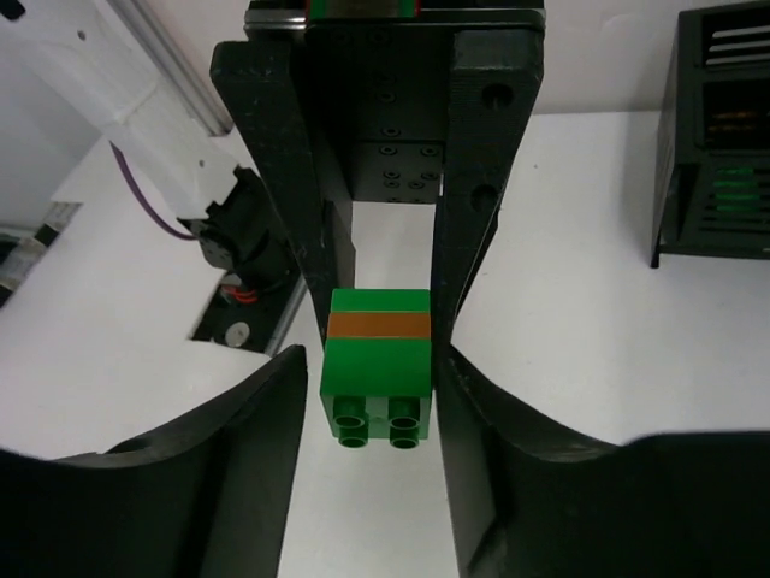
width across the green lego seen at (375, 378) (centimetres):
3
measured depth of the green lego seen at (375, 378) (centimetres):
14
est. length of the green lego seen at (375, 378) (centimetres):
5
